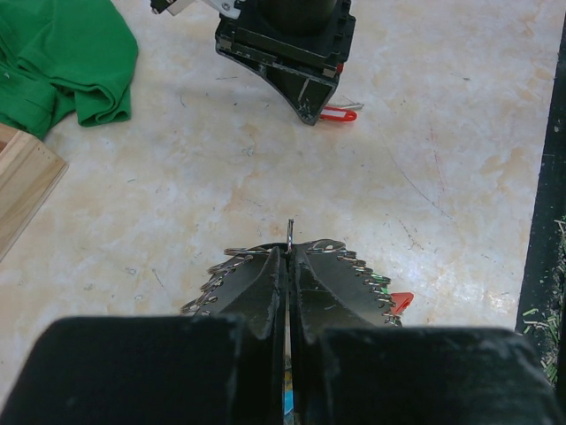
### how far left-right is the green cloth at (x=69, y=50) relative to the hand
Use cm. Leave out the unit. Positive means right.
-24.4

### What's the depth to the green cloth? Use cm. Leave out the unit.
37.5

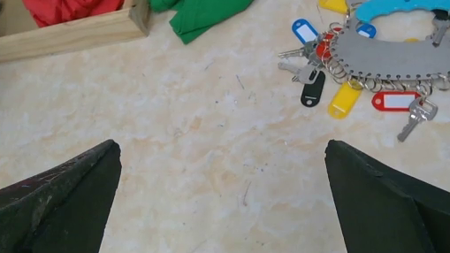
### how far left-right is the yellow tag at (x=345, y=99) relative to the hand
Use cm. Leave out the unit. Use signs: + is right.
+12.6

### What's the depth to the red-tagged key at (x=385, y=100)? Use cm. Leave out the unit.
36.8

